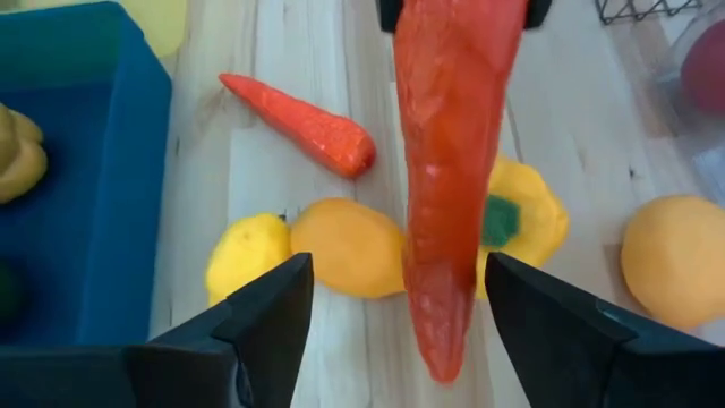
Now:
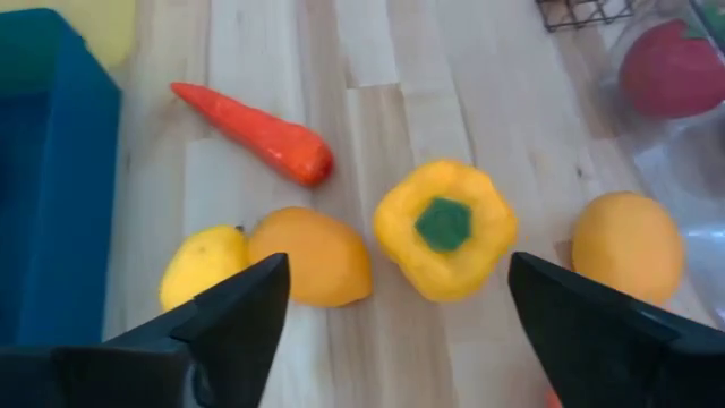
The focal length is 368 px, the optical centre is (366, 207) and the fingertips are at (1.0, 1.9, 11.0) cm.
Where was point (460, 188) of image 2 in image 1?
[509, 184]
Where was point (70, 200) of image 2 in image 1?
[126, 183]
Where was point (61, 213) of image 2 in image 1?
[119, 196]
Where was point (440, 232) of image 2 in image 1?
[487, 228]
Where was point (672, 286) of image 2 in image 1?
out of view
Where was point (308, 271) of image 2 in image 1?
[349, 261]
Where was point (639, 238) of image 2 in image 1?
[700, 245]
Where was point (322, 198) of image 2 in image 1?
[363, 189]
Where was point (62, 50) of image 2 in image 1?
[125, 41]
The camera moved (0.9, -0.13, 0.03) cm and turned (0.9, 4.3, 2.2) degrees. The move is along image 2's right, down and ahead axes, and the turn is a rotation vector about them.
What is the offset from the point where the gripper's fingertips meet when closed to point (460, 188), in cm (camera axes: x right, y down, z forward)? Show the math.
Same point in image 1: (509, 184)
Lens distortion: small
Corrected for the turn = (509, 184) rotated by (-0.9, -4.3, -2.2) degrees = (477, 186)
Parallax in x = 477 − 460 = 17 px
Pixels from centre = 477 − 366 = 111 px
Depth = (focal length × move right − pixels from centre × move ahead) ÷ parallax = (368 × 0.9 − 111 × 0.03) ÷ 17 = (331.2 − 3.33) ÷ 17 = 327.87 ÷ 17 = 19.3 cm
Right of the camera = (x − centre x) × depth ÷ focal length = (460 − 366) × 19.3 ÷ 368 = 4.9 cm
Down from the camera = (y − centre y) × depth ÷ focal length = (188 − 207) × 19.3 ÷ 368 = -1.0 cm
Offset = (right, down, depth) − fingertips = (4.9, -1.0, 19.3) − (1.0, 1.9, 11.0) = (3.9, -2.9, 8.3) cm
If I closed now, would that point be between the fingertips? no
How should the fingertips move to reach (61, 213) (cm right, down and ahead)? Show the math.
Same point in image 1: (119, 196)
Lens distortion: small, but the shift is too small to rely on once the turn is undone
Estimated depth ≈ 21.7 cm
Right of the camera ≈ -18.2 cm
Down from the camera ≈ 0.3 cm
Offset = (right, down, depth) − fingertips = (-18.2, 0.3, 21.7) − (1.0, 1.9, 11.0) = (-19.2, -1.6, 10.7) cm
If I closed now, would that point be between the fingertips? no
